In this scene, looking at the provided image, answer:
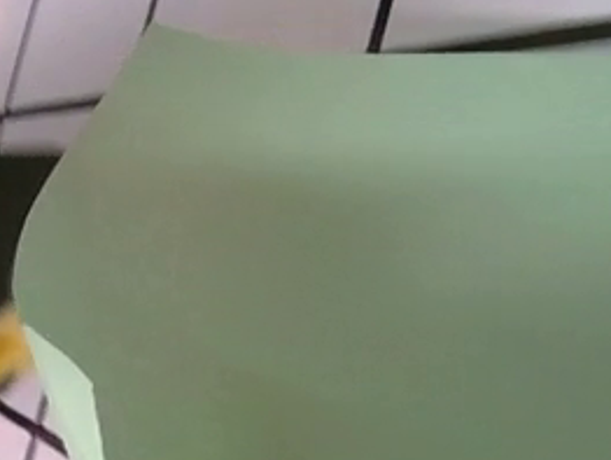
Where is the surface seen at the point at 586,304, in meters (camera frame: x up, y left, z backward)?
(-0.010, -0.036, -0.130)

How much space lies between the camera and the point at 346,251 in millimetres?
145

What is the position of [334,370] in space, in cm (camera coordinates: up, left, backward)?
(-2.0, -0.4, -13.4)

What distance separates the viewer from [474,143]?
152 mm

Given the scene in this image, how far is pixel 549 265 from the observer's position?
13.5 centimetres

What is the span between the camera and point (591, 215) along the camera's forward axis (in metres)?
0.136

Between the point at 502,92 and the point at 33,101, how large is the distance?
0.699 ft

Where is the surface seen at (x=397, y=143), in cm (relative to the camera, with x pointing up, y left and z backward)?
(1.4, -1.4, -15.6)

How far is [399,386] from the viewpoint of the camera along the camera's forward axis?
13.0 cm

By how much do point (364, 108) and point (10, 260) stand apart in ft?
0.218

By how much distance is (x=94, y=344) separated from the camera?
136mm

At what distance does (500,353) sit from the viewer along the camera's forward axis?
130 millimetres

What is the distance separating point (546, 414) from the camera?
0.124 metres

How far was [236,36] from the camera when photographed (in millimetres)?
232

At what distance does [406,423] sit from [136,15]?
0.617 feet

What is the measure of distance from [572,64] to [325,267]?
0.048 meters

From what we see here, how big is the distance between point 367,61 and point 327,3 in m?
0.040

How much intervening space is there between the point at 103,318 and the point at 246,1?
118mm
